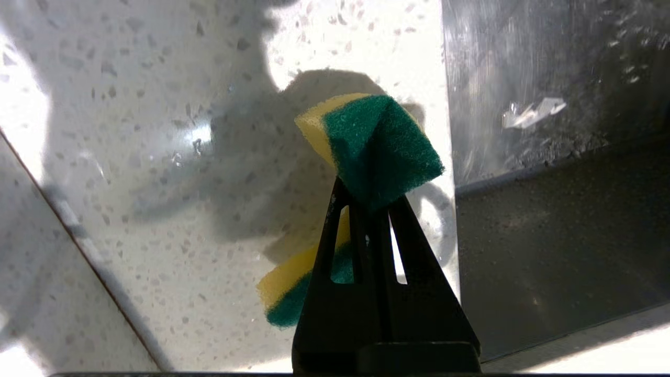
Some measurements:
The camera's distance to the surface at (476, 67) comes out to 0.364m.
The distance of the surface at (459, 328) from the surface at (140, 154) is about 0.115m.
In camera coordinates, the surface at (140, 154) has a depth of 0.121m.
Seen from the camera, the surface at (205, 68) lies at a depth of 0.115m.
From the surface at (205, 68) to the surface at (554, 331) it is 0.280m.
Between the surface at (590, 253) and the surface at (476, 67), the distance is 0.210m.
